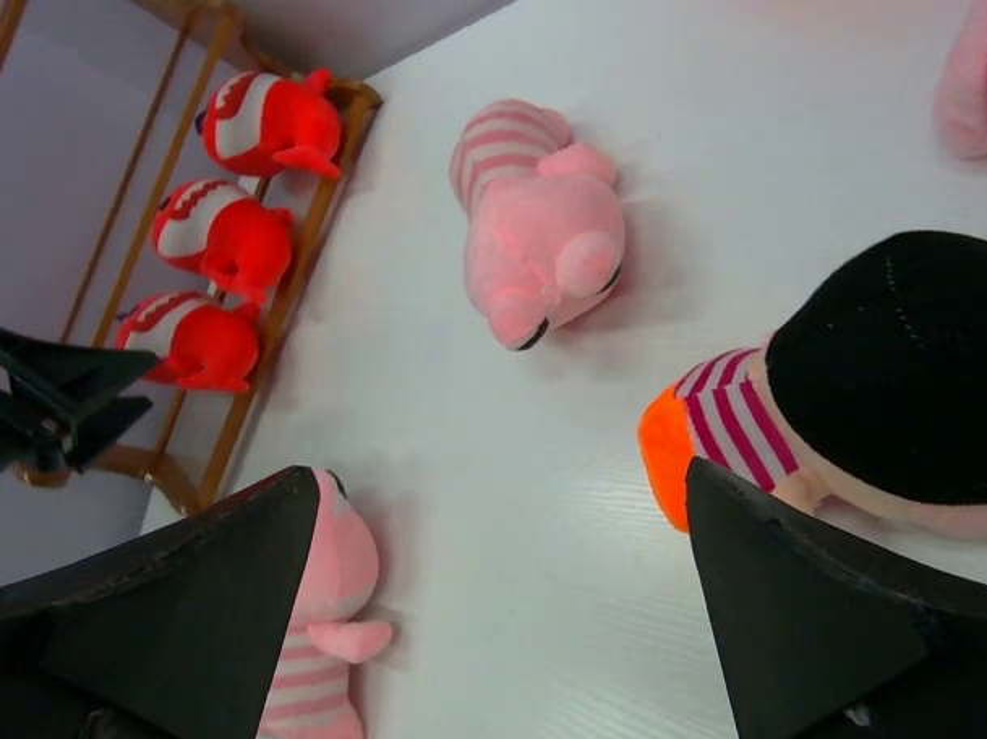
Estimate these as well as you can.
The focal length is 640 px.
What lateral offset do the fingertips have to make up to be aligned with the pink pig at 535,193, in millimetres? Roughly is fine.
Right by 14 millimetres.
How far should the end effector advance along its axis to be level with the pink pig at 535,193, in millimetres? Roughly is fine.
245 millimetres.
